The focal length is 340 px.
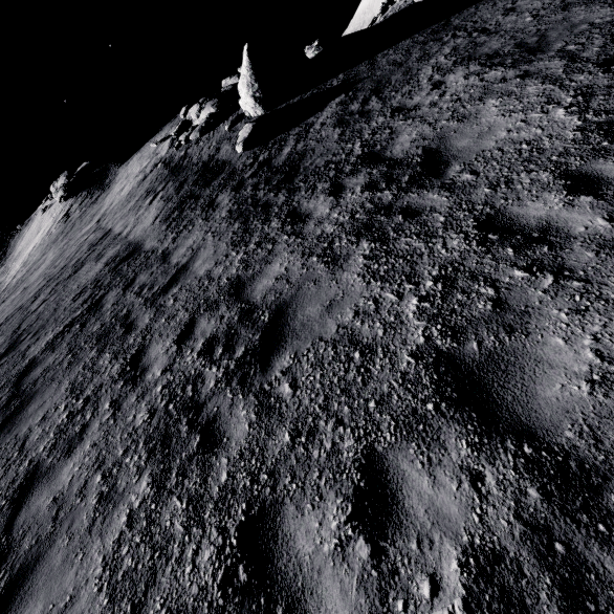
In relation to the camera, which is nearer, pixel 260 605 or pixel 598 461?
pixel 598 461

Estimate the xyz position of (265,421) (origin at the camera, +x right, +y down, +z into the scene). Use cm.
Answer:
(-44, 120, 358)

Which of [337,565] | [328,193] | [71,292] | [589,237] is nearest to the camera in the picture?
[337,565]

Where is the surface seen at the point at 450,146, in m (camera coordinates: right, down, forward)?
(2.56, -2.89, 5.90)

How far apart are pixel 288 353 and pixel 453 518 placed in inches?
93.3

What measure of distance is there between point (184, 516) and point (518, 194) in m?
5.22

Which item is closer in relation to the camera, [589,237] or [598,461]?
[598,461]

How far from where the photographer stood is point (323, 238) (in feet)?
18.9

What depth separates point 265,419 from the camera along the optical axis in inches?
142

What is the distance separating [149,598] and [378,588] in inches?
77.8

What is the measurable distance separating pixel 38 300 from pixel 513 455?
14.3m

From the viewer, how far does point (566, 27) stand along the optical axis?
693 centimetres

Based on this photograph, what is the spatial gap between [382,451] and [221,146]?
45.2ft

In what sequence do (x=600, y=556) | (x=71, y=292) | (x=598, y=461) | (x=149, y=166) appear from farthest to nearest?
(x=149, y=166), (x=71, y=292), (x=598, y=461), (x=600, y=556)

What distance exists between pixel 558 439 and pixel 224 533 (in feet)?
8.86

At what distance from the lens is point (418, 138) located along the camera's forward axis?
6.69 meters

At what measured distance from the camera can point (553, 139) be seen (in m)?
4.63

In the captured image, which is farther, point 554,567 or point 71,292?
point 71,292

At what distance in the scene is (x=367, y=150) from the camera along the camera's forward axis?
24.9 ft

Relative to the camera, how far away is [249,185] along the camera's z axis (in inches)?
376

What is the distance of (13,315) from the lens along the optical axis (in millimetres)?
11967

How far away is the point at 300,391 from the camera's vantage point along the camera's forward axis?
12.0 feet

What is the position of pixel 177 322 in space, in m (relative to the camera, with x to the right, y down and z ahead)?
(-2.36, 0.26, 6.11)
